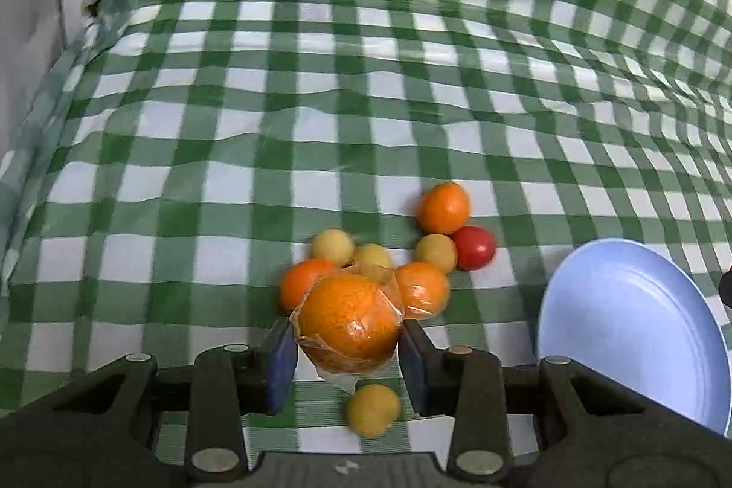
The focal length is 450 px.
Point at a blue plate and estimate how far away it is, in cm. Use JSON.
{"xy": [622, 309], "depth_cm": 29.6}
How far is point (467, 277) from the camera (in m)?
0.303
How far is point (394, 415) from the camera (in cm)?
22.2
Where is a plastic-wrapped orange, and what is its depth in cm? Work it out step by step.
Pixel: (347, 320)
Endpoints: (325, 369), (370, 278)
Size in the image = √((370 − 325)² + (369 − 278)²) = 102 px
Real size ≈ 3.5 cm
Distance from the camera = focal length × real size / size in the image = 450 × 3.5 / 102 = 15.4 cm
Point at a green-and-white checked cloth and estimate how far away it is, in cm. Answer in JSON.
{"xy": [589, 20], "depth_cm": 48.8}
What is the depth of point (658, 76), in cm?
51.5
